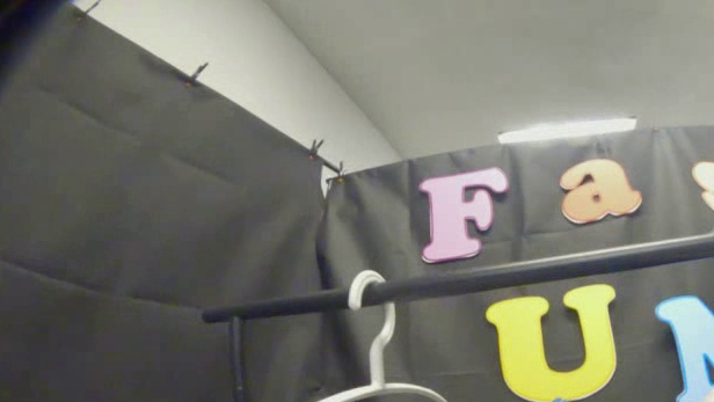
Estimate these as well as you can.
Of the spot at [502, 226] and the spot at [299, 87], the camera is closer to the spot at [502, 226].
Comparing the spot at [260, 273] and the spot at [422, 43], the more distant object is the spot at [422, 43].
The range from the camera to the spot at [699, 346] is 508 millimetres.
The camera is separated from the spot at [366, 124] by 2549 millimetres.
The distance between the lens and the spot at [335, 346] is 1043 millimetres.
Measured in 3D, the distance from the spot at [422, 43] to the spot at [335, 346] is 1883 millimetres.
